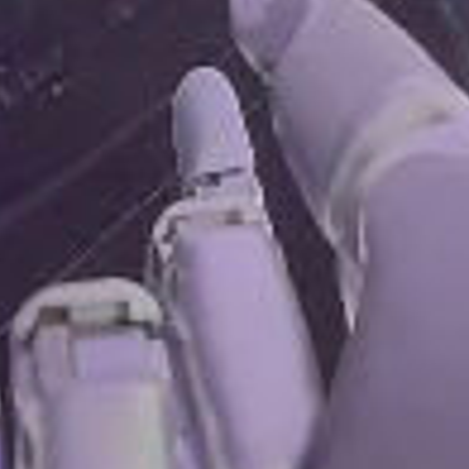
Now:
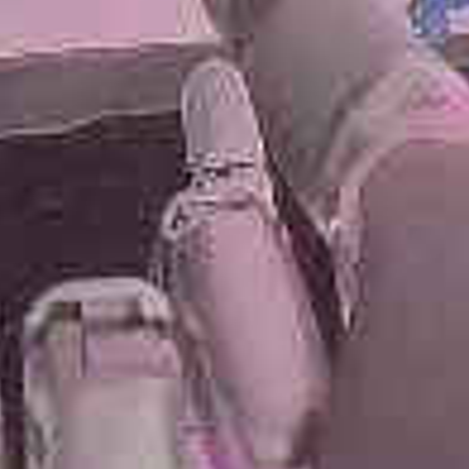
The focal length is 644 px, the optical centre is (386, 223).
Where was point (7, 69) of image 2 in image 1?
out of view
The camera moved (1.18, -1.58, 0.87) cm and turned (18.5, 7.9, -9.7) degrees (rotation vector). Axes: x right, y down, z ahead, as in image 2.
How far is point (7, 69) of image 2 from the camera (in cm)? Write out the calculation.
Same point in image 1: out of view, so can't triangulate
Depth by eye ~ 19.3 cm
